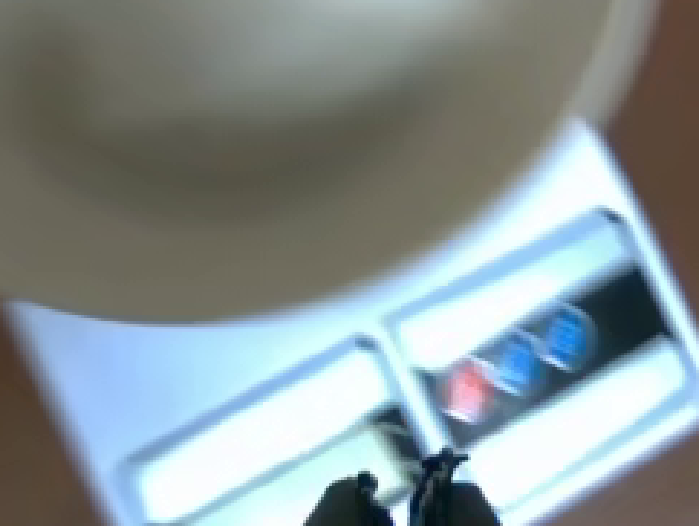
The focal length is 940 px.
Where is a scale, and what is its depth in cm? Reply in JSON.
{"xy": [521, 354], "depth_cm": 24.0}
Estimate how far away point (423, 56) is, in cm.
22.4
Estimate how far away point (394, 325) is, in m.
0.234
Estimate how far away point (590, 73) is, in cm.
16.8
